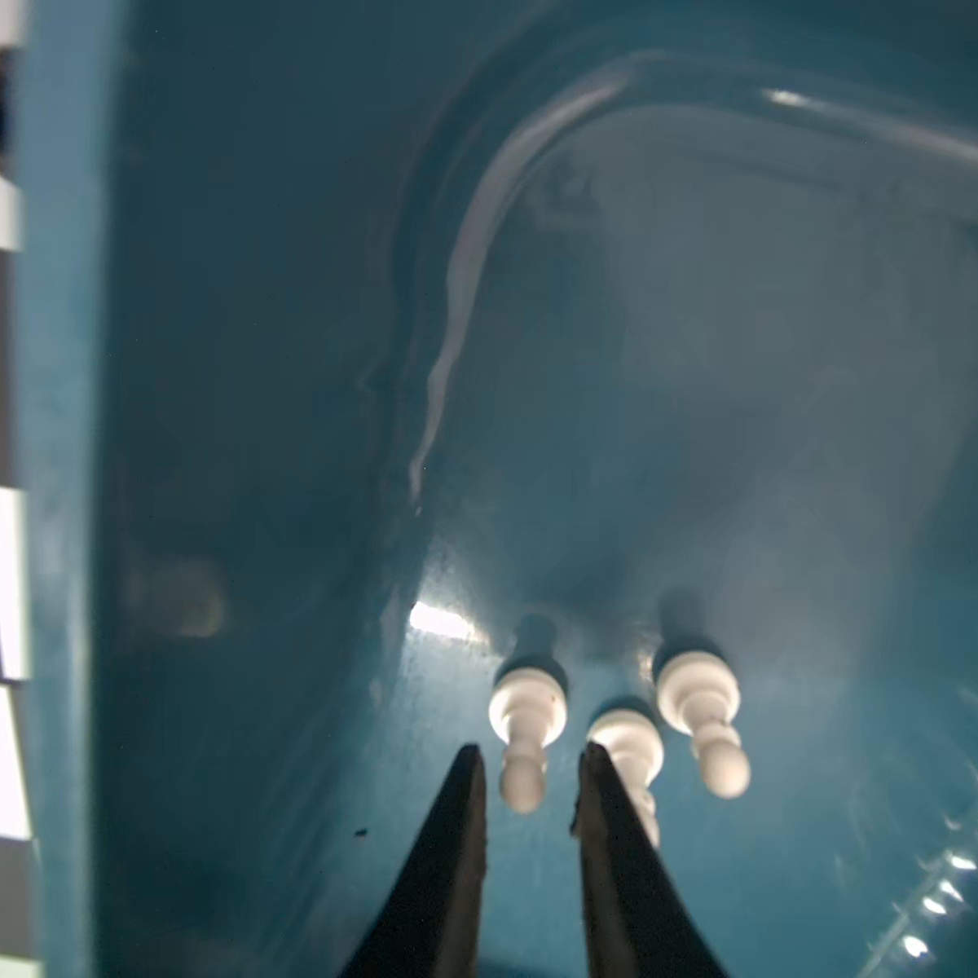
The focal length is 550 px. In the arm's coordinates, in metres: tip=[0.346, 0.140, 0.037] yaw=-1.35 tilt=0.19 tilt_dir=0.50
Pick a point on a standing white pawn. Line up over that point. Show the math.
Standing white pawn: pixel (523, 720)
Spot straight below the gripper: (521, 761)
Offset right in the image ≈ 0.000 m
Offset up in the image ≈ 0.000 m
Image right, in the arm's axes = (cos(yaw), sin(yaw)) = (cos(-1.35), sin(-1.35)) = (0.219, -0.976)
Image up, in the arm's axes = (-sin(yaw), cos(yaw)) = (0.976, 0.219)
Move = offset right × image right + offset up × image up = 0.000 × (0.219, -0.976) + 0.000 × (0.976, 0.219) = (0.000, 0.000) m
New position = tip + move = (0.346, 0.140) + (0.000, 0.000) = (0.346, 0.140) m
Length of the move = √(0.000² + 0.000²) = 0.000 m
Lined up to begin with (within 0.02 m)? 0.000 < 0.02, so yes
